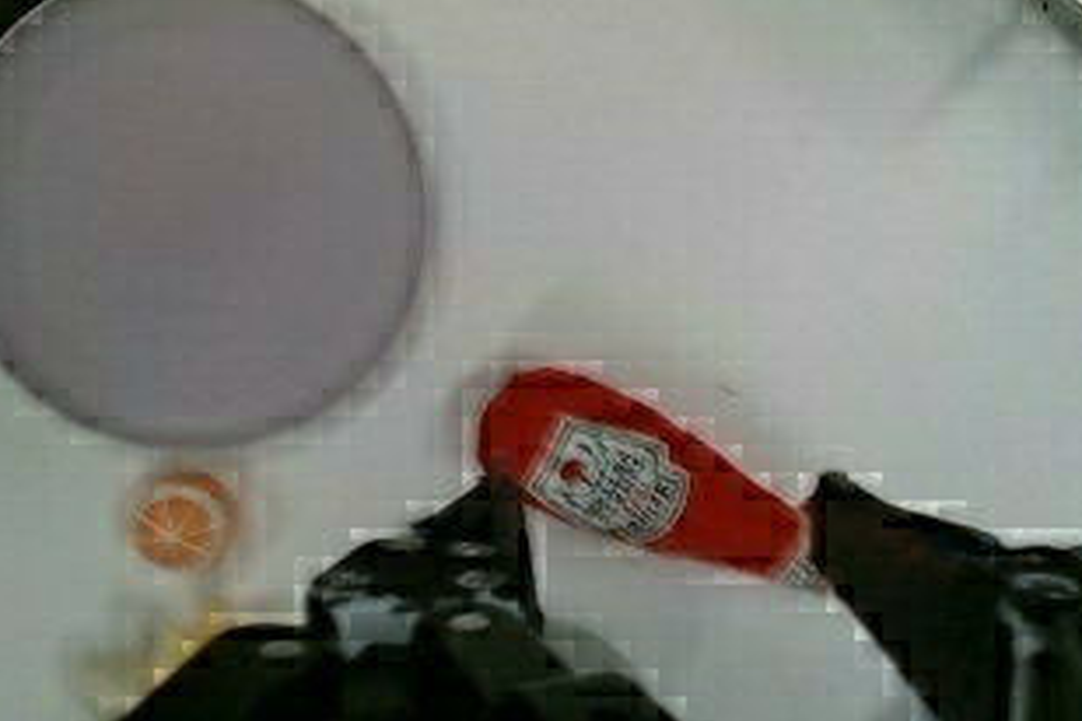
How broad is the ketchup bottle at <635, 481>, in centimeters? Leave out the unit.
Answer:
6.6
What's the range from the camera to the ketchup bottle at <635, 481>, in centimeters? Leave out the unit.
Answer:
54.2
